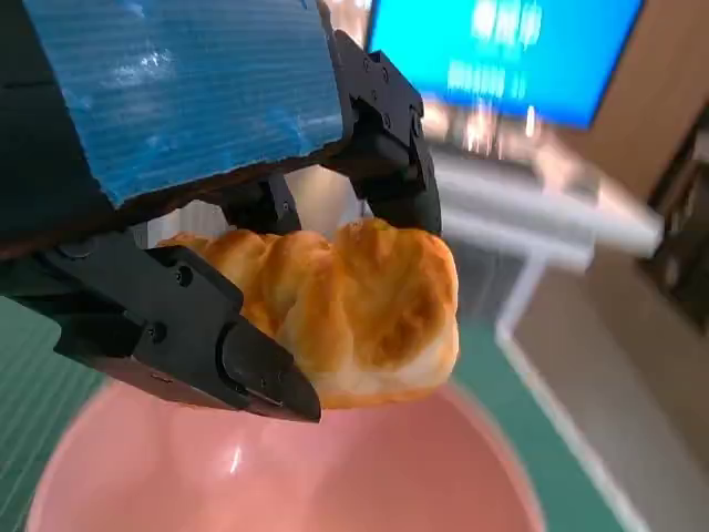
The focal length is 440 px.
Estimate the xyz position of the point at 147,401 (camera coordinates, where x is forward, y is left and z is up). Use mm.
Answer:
(186, 88, -57)

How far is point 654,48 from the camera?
7.179 ft

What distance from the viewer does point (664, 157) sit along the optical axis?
235.3 cm

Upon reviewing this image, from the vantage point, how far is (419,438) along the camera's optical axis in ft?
0.74

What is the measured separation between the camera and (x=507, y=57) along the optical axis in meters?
0.89

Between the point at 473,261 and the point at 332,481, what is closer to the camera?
the point at 332,481

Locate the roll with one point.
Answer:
(356, 309)

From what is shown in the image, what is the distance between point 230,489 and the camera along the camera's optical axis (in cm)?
22.0

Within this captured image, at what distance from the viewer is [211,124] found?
63mm

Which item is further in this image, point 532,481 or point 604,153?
point 604,153

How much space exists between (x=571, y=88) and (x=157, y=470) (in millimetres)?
1035

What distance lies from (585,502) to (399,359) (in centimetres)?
26.9

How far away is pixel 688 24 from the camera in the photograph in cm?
211.8

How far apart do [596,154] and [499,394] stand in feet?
8.32

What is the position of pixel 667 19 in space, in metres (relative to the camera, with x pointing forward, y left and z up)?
(2.133, -1.556, 1.234)

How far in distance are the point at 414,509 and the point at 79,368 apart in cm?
25.0

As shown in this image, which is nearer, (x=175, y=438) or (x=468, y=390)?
(x=175, y=438)

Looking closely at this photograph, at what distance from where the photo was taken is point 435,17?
0.85 meters
